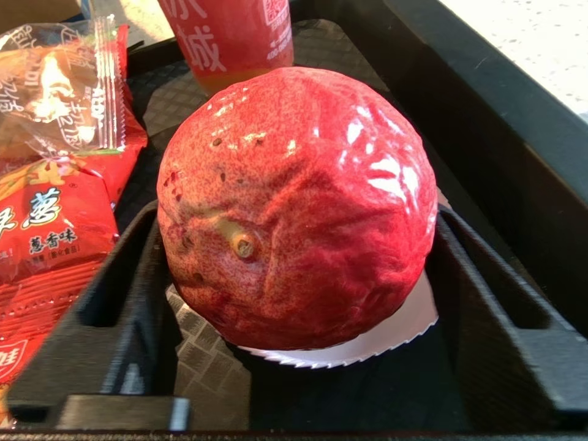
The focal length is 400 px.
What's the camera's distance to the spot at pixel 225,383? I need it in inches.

Its depth is about 5.9 inches.

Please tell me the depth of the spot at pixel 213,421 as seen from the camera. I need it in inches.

It's about 5.6 inches away.

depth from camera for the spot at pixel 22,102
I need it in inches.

The depth is 7.8 inches.

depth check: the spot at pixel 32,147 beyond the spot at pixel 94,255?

Yes.

